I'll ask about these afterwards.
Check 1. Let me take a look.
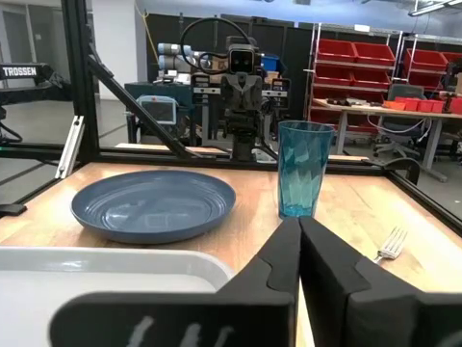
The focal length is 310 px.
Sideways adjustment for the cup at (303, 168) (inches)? right by 1.8 inches
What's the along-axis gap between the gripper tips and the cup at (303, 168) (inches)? 13.9 inches
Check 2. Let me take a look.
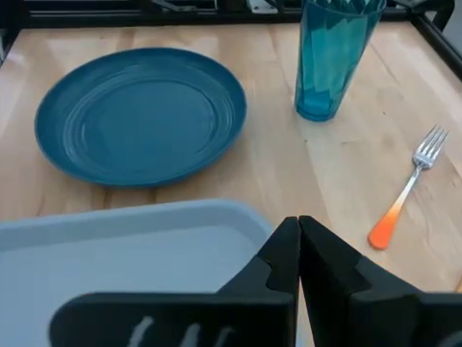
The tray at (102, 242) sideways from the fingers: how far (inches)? left by 6.7 inches
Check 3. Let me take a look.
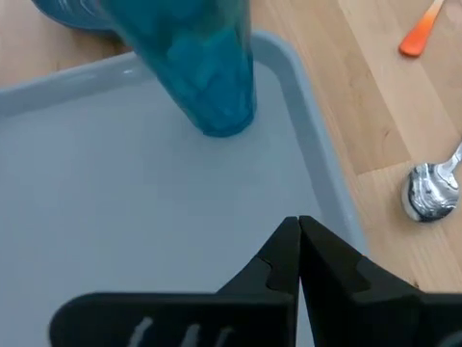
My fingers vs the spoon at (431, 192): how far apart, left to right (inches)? right by 4.3 inches
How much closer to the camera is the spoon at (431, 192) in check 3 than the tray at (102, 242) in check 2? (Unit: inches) 3.1 inches
